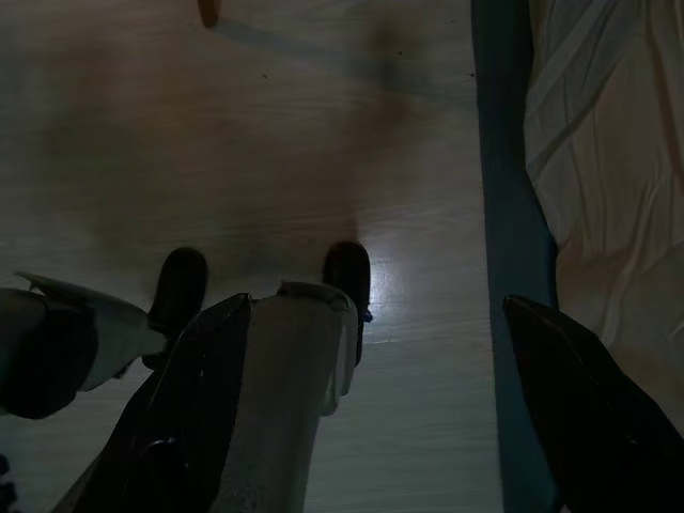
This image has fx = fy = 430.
Query: How far off is pixel x=478, y=162 from pixel x=157, y=307?
a. 26.4 cm
b. 50.4 cm
Result: b.
Query: How far does pixel x=588, y=193 lie from the point of view of this shot?
a. 25.4 cm
b. 50.0 cm
Result: b.
Query: Find the distance between pixel x=157, y=307 and the camera.
a. 32.0 cm
b. 126.3 cm
c. 63.6 cm
d. 250.9 cm
Result: c.
Query: Please tell me the depth of pixel x=495, y=289 as seen from the camera.
a. 61.5 cm
b. 114.9 cm
c. 214.7 cm
Result: a.
Query: Where along the depth axis is pixel x=78, y=350, counting from the camera?
a. 17.4 cm
b. 35.2 cm
c. 8.6 cm
Result: b.
